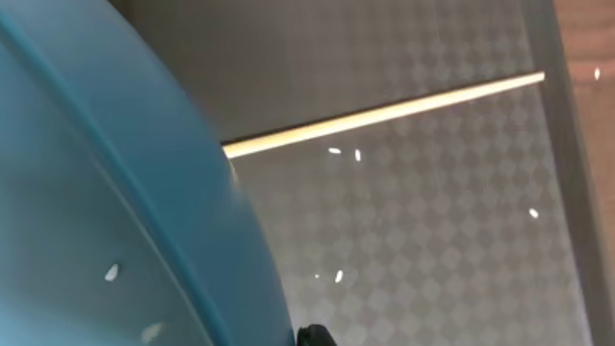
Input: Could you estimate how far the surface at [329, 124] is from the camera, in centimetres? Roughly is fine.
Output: 32 cm
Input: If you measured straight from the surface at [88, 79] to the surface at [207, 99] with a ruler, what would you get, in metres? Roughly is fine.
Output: 0.24 m
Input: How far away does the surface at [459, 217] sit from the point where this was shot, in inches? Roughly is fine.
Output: 13 in
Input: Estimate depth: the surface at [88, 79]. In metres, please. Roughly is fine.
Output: 0.06 m
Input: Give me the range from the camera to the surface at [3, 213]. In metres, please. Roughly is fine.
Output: 0.12 m
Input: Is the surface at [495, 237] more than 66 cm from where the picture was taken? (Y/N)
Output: N
